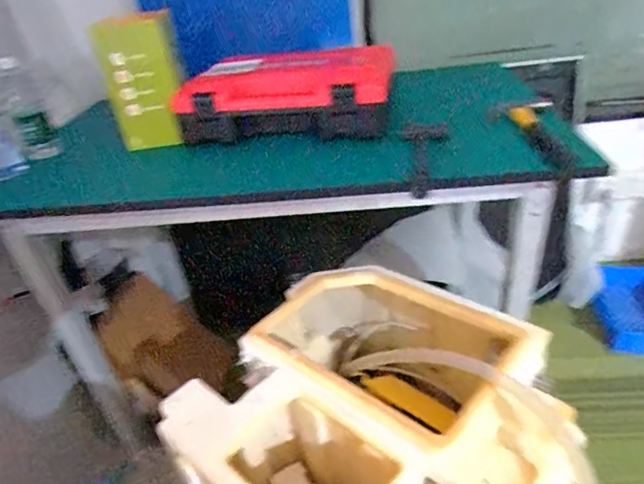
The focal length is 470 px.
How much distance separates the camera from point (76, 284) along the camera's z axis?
117.2 cm

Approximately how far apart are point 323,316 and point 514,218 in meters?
0.342

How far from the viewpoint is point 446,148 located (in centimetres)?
84.4

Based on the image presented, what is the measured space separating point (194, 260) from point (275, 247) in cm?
23.4

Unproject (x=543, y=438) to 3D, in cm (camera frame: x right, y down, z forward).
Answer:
(21.8, 19.3, 46.4)

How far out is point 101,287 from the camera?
119.6 centimetres

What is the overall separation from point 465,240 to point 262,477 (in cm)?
82.7

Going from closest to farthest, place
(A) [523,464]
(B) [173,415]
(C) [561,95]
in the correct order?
(A) [523,464], (B) [173,415], (C) [561,95]

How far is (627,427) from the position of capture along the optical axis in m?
1.105

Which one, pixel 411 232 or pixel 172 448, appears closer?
pixel 172 448

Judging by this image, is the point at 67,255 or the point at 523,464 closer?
the point at 523,464

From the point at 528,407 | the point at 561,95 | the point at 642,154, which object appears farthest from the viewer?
the point at 642,154

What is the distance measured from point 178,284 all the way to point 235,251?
18.5 centimetres

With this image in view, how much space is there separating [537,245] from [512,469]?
434 millimetres

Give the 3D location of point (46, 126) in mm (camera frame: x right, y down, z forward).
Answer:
(-482, -202, 825)

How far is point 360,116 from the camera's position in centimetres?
79.1

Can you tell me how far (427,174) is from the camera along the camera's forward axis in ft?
2.867

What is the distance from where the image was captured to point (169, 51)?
803 mm

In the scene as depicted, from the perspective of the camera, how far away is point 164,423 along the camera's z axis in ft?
1.742

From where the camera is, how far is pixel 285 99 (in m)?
0.845

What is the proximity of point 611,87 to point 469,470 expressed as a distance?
137.0cm

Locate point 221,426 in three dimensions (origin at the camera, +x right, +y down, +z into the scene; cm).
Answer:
(-11.0, 20.2, 51.8)

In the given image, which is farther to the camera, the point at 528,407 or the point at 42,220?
the point at 42,220
